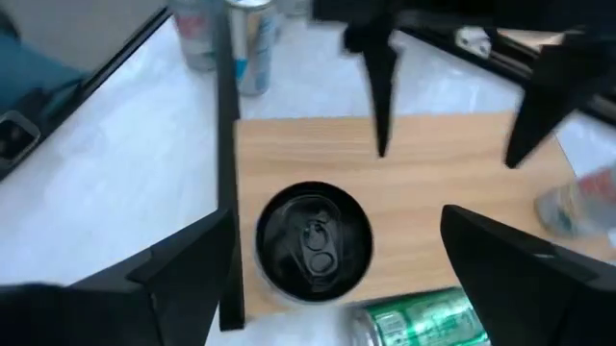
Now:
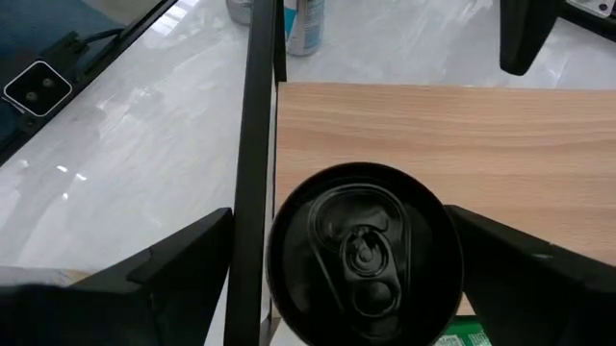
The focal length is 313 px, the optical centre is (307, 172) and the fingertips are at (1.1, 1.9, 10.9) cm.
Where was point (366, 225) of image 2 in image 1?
[315, 219]
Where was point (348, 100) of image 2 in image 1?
[297, 132]
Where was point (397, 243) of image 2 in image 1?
[334, 230]
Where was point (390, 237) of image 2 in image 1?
[329, 227]
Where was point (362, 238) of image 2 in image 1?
[312, 227]
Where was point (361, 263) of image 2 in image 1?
[312, 242]
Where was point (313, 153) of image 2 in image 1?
[271, 177]
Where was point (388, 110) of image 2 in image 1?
[329, 137]
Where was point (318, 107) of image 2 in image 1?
[272, 139]
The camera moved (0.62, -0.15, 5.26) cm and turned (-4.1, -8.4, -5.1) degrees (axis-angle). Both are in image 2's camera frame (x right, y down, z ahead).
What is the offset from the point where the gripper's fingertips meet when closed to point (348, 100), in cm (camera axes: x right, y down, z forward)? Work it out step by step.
Match in image 1: (297, 132)
Lens distortion: small
Without the rotation = (297, 132) rotated by (4.1, 8.4, 5.1) degrees = (348, 110)
Disparity in y = 110 - 100 = 10 px
Pixels from centre = 110 - 172 = -62 px
Depth = (focal length * move down - pixels from centre * move ahead) / disparity = (313 * (-0.15) - (-62) * 5.26) / 10 = (-46.95 - (-326.12)) / 10 = 279.17 / 10 = 27.9 cm
Right of the camera = (x - centre x) * depth / focal length = (348 - 307) * 27.9 / 313 = 3.7 cm
Down from the camera = (y - centre y) * depth / focal length = (100 - 172) * 27.9 / 313 = -6.4 cm
Offset = (right, down, depth) - fingertips = (3.7, -6.4, 27.9) - (1.1, 1.9, 10.9) = (2.6, -8.3, 17.0) cm
Between the fingers? no
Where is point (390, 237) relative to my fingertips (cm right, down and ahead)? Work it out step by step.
Match in image 1: (329, 227)
Lens distortion: small
Without the rotation = (329, 227) rotated by (4.1, 8.4, 5.1) degrees = (371, 209)
Disparity in y = 209 - 237 = -28 px
Pixels from centre = 209 - 172 = 37 px
Depth = (focal length * move down - pixels from centre * move ahead) / disparity = (313 * (-0.15) - 37 * 5.26) / (-28) = (-46.95 - 194.62) / (-28) = -241.57 / (-28) = 8.6 cm
Right of the camera = (x - centre x) * depth / focal length = (390 - 307) * 8.6 / 313 = 2.3 cm
Down from the camera = (y - centre y) * depth / focal length = (237 - 172) * 8.6 / 313 = 1.8 cm
Offset = (right, down, depth) - fingertips = (2.3, 1.8, 8.6) - (1.1, 1.9, 10.9) = (1.2, -0.1, -2.3) cm
Between the fingers? yes
